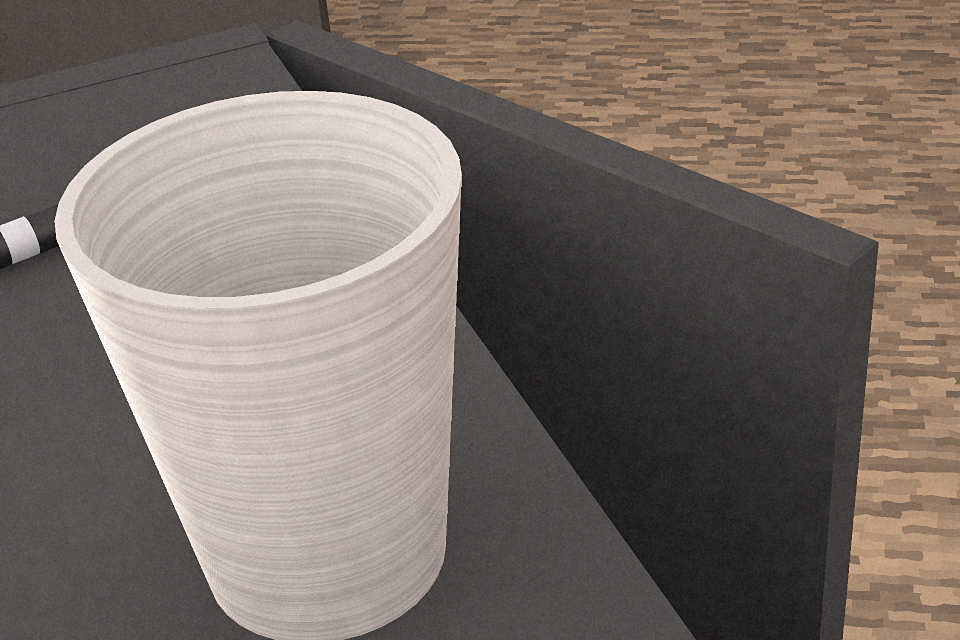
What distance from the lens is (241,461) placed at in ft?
0.889

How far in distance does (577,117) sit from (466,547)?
2.877 metres

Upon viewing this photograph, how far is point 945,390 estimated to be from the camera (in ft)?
7.860

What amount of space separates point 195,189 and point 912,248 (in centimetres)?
253.2

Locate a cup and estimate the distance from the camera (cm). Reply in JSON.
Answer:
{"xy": [294, 379], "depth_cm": 25.8}

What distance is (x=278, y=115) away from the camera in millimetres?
302

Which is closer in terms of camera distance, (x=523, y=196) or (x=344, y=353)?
(x=344, y=353)

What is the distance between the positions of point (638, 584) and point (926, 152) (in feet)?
9.135

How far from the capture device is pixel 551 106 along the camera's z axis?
3.203 metres

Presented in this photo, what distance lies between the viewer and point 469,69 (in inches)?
132.33

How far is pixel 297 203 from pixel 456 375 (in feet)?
0.253

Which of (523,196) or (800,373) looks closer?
(800,373)

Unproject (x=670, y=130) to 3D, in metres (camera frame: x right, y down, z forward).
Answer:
(0.375, -0.373, 3.089)

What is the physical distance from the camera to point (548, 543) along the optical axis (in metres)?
0.324

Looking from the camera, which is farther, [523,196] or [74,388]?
[523,196]

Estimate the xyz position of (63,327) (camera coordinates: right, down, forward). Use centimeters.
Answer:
(-10.6, 0.2, 40.0)

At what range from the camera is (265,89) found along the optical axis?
0.496 m

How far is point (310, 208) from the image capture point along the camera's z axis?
31.1 cm
